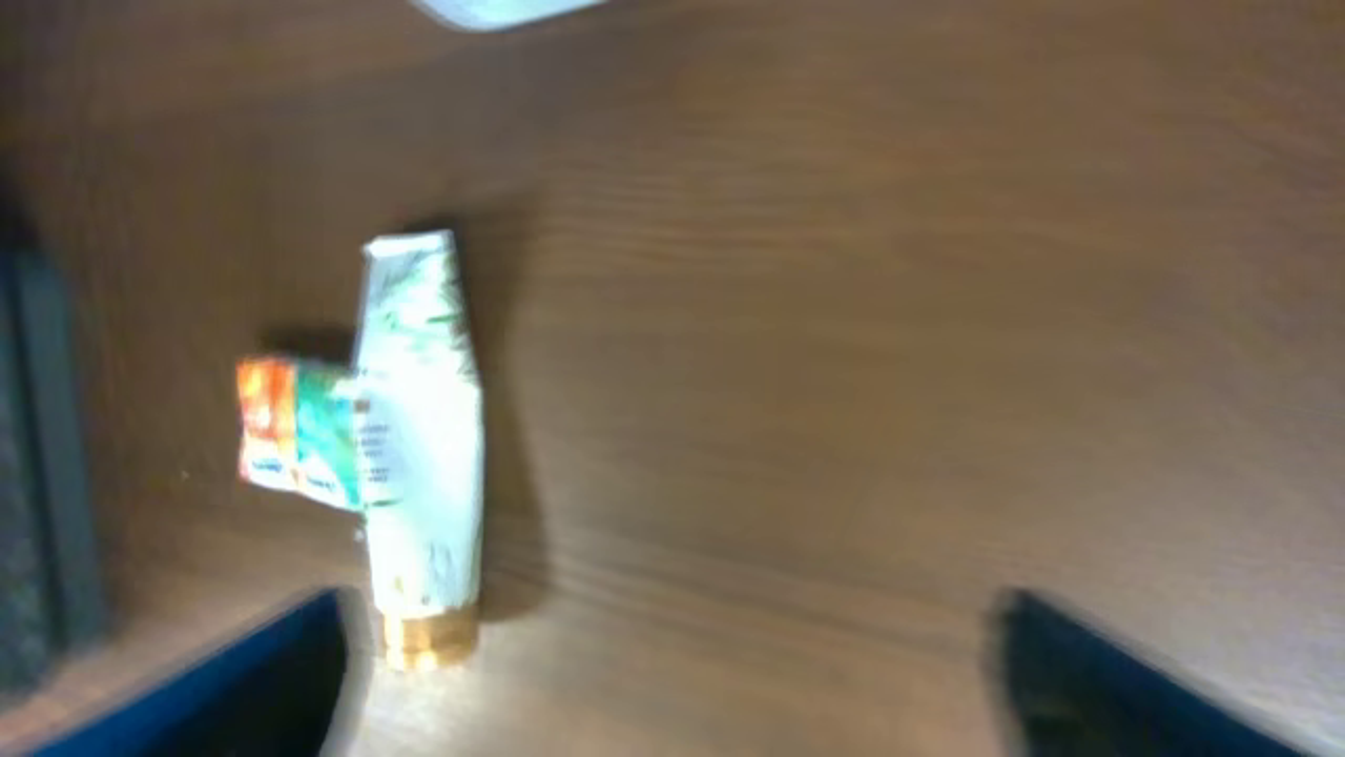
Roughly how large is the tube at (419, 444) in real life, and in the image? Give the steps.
Real span: about 21.1 cm
Endpoints: (419, 234), (419, 667)
Apparent span = 667 - 234 = 433 px
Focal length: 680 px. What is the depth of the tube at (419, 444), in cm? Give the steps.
Depth = focal length * real span / apparent span = 680 * 21.1 / 433 = 33.1 cm
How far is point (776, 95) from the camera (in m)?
0.27
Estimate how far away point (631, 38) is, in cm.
29.7
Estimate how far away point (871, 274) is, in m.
0.27
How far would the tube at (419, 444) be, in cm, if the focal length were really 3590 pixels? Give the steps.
Depth = focal length * real span / apparent span = 3590 * 21.1 / 433 = 174.9 cm
